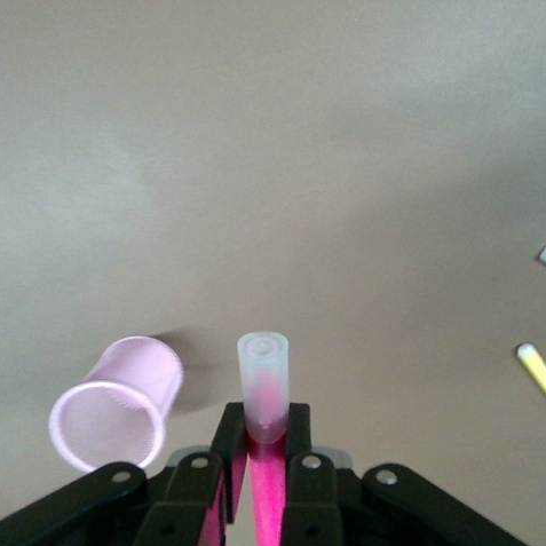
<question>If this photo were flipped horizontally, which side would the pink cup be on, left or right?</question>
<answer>right</answer>
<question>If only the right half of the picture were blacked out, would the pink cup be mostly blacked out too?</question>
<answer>no</answer>
